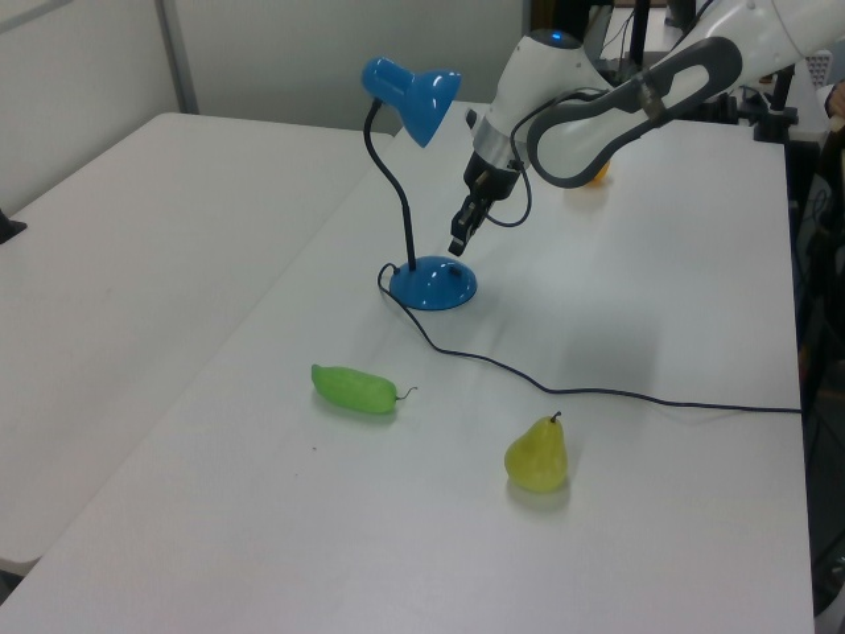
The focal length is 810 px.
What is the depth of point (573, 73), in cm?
101.0
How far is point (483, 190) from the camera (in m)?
1.124
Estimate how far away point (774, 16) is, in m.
0.854
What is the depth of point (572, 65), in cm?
100.3
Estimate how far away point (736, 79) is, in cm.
88.2
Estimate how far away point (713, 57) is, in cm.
86.7
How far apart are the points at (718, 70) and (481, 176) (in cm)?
34.9
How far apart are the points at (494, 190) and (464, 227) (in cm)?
6.7
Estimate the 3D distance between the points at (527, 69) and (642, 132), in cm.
17.8
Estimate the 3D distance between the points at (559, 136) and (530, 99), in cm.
10.6
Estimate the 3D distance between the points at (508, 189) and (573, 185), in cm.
15.6
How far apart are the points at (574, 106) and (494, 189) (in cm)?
20.1
